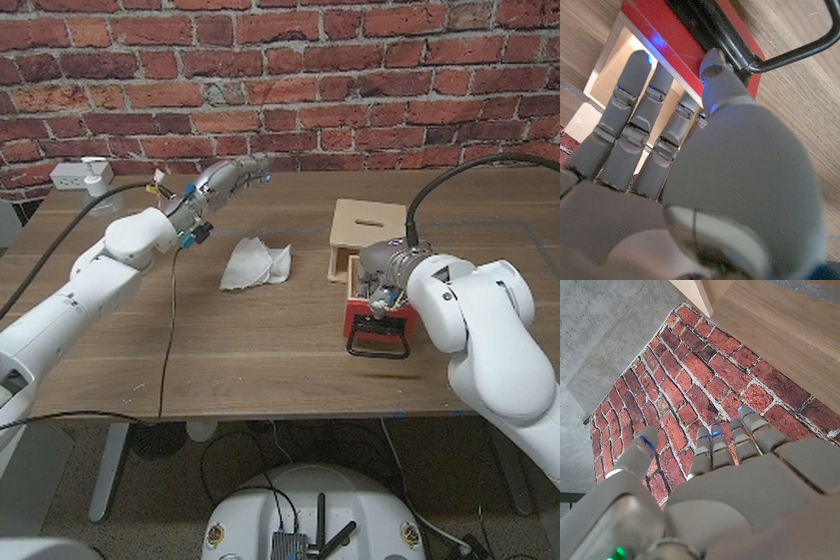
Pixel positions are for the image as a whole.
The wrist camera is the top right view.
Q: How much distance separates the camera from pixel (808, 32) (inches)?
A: about 8.5 in
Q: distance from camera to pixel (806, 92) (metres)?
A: about 0.266 m
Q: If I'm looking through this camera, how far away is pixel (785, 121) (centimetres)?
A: about 30.9 cm
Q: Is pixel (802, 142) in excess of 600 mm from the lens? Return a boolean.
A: false
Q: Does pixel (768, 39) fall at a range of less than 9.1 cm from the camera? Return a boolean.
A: false
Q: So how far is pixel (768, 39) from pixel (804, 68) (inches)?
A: about 2.1 in
